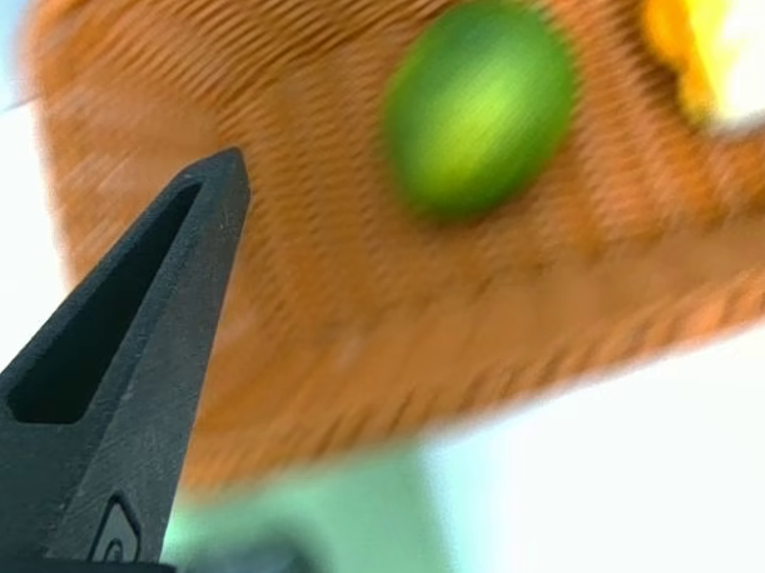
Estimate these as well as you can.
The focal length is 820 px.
The span of the green fruit from edge to edge is 62mm.
The distance between the lens and the green fruit is 272mm.
